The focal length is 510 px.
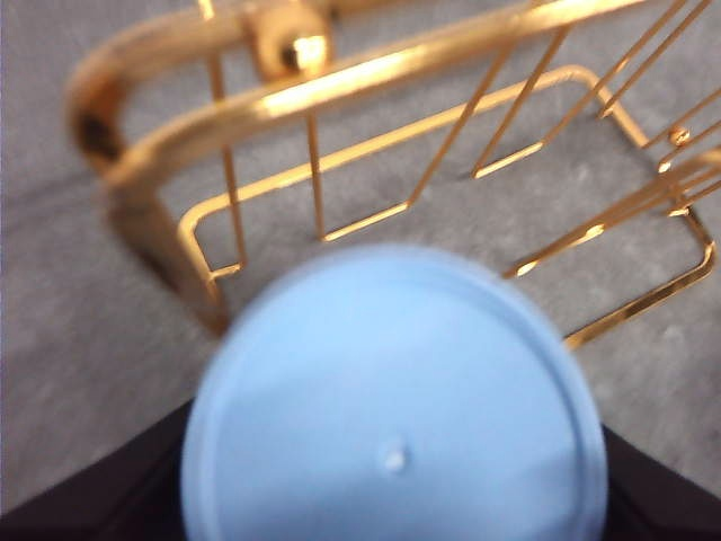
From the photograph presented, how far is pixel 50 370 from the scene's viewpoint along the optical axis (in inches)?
8.07

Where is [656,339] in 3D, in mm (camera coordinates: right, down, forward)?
(132, 33, 243)

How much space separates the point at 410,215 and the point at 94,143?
16.1cm

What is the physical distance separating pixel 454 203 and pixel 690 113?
0.501 feet

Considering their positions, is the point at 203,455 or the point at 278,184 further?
the point at 278,184

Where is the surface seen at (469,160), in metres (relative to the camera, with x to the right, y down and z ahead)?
(0.048, -0.055, 0.259)

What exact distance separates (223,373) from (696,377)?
242 mm

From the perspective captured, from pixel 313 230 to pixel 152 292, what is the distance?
7.4 cm

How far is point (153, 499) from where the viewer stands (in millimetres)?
71

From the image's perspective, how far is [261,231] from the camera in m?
0.232

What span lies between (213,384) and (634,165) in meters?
0.266

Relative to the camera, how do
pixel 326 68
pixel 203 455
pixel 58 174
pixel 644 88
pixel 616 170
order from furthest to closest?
pixel 644 88, pixel 616 170, pixel 58 174, pixel 326 68, pixel 203 455

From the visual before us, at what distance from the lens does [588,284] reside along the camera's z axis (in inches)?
9.72

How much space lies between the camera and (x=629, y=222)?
0.855 ft

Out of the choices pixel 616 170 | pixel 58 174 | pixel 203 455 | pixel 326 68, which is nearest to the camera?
pixel 203 455

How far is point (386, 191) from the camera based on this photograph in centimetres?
24.7

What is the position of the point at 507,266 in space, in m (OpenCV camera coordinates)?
(0.063, -0.002, 0.244)

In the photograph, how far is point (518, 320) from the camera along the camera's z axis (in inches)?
3.13

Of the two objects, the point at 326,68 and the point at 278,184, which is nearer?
the point at 326,68

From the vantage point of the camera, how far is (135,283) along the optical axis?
22.0cm

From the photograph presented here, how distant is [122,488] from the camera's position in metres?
0.067

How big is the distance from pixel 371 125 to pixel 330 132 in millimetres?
21

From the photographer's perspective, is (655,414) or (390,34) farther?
(390,34)
